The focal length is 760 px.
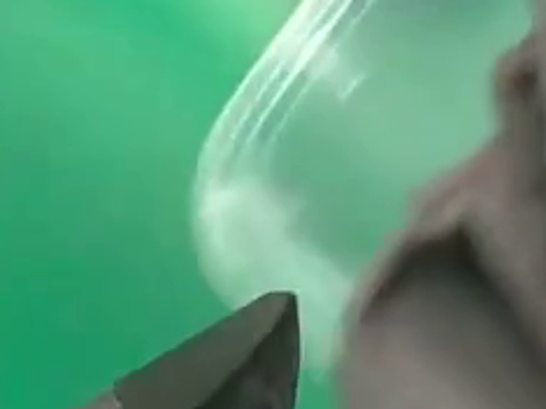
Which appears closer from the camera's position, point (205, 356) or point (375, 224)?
point (205, 356)

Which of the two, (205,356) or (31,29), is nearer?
(205,356)

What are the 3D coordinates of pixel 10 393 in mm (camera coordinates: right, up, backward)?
(-117, -87, -376)

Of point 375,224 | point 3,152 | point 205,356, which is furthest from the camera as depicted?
point 3,152

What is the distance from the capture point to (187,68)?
397 millimetres

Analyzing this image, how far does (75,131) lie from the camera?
0.416 metres

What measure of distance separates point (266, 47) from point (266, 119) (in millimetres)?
40

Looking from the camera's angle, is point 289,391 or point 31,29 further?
point 31,29

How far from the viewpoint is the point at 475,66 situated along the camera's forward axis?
0.319 metres

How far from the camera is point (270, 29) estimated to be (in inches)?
14.97

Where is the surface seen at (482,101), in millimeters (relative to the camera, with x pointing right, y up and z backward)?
(89, 44, -312)

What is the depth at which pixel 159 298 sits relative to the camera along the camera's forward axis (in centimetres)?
35.5

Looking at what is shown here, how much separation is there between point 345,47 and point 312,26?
0.076 ft

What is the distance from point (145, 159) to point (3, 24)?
0.493 ft

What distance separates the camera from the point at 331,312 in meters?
0.311

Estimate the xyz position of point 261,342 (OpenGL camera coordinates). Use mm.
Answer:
(-1, -16, -88)

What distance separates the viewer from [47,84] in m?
0.438

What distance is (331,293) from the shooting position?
0.314m

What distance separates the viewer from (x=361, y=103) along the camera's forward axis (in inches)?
13.41

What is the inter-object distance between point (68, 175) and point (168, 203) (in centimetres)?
6.5

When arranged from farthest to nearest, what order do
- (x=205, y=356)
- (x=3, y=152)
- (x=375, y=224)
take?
1. (x=3, y=152)
2. (x=375, y=224)
3. (x=205, y=356)

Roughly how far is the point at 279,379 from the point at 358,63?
27.0 cm
